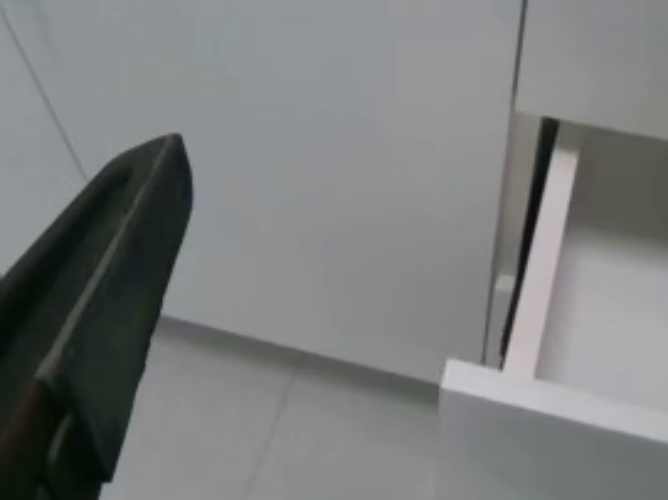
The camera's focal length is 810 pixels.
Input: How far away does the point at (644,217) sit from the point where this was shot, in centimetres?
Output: 64.5 centimetres
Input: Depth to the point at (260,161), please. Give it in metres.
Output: 0.605 metres
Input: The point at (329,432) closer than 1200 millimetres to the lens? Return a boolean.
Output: True
